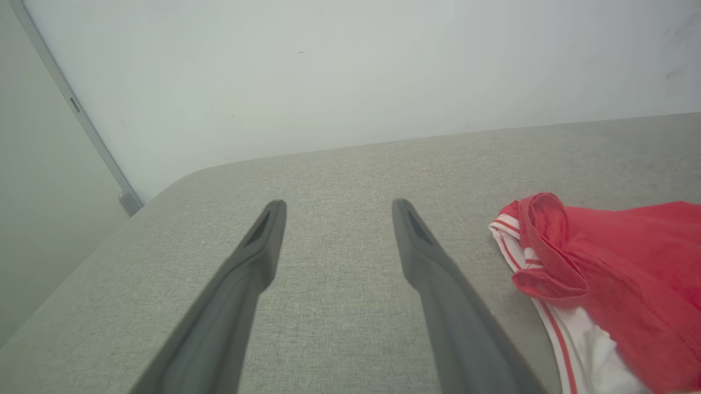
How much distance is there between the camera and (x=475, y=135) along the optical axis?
1.502 feet

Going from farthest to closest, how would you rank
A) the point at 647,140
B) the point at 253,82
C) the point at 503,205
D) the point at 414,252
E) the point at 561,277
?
the point at 253,82
the point at 647,140
the point at 503,205
the point at 561,277
the point at 414,252

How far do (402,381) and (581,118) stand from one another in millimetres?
772

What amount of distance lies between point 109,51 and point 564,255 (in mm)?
936

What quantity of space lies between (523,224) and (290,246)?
8.48 inches

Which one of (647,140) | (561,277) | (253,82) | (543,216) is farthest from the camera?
(253,82)

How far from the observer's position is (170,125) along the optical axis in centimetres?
71.4

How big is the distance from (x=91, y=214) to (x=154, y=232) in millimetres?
580

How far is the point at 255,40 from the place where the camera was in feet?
1.934

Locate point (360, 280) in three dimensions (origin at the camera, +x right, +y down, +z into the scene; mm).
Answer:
(9, 80, 234)

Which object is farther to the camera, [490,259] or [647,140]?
[647,140]

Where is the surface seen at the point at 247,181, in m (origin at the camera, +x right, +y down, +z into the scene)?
(-0.169, -0.013, 0.436)

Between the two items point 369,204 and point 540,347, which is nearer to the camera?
point 540,347

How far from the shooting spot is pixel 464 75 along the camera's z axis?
1.981 feet

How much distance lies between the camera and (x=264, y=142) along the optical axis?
72.3 cm

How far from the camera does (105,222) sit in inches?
29.45

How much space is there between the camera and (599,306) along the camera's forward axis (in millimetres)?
161

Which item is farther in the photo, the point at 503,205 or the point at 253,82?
the point at 253,82

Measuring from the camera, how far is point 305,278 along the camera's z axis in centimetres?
24.4

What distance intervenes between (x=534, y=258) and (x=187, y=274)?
31.8cm

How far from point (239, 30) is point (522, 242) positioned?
2.175ft

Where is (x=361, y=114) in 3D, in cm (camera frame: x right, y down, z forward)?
(2.8, -18.7, 66.5)

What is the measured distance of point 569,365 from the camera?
158mm
